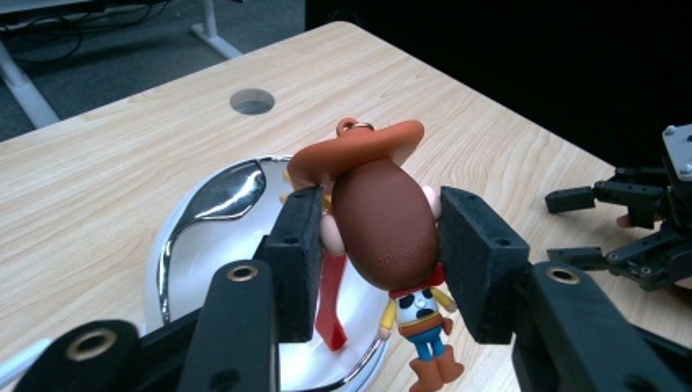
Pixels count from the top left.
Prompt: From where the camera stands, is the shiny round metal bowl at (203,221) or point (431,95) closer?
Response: shiny round metal bowl at (203,221)

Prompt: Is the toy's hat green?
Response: No, it's brown

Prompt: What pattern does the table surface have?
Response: light wood grain

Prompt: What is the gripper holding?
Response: a toy cowboy figure keychain

